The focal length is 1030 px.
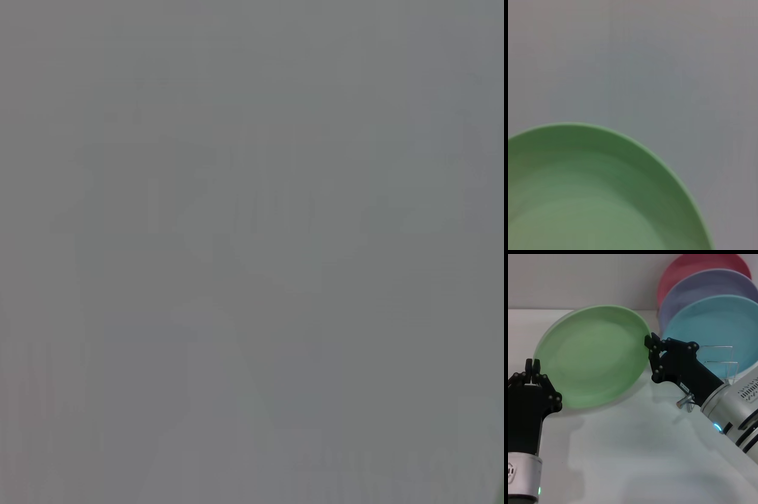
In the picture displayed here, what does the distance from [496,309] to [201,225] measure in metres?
0.144

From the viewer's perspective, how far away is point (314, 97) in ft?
1.630

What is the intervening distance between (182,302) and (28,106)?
0.122 metres

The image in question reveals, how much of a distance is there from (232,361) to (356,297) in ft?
0.219

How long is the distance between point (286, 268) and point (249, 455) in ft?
0.297

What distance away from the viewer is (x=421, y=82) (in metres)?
0.496

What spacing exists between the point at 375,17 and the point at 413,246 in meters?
0.111

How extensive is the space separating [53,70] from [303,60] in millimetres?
122

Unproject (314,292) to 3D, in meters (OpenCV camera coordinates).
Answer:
(0.030, 0.019, 0.496)

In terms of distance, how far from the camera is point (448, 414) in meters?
0.496

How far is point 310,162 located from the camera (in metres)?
0.497

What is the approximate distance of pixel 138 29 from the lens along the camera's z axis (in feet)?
1.636

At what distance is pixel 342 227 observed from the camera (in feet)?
1.628

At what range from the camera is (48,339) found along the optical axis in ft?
1.640

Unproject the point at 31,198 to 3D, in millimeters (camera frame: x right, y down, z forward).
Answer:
(-108, -26, 501)

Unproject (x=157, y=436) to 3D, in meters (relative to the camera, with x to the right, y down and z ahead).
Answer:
(-0.045, 0.088, 0.498)

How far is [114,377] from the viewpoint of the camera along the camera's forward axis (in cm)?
49.8

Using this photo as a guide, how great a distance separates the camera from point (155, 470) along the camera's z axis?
497 mm
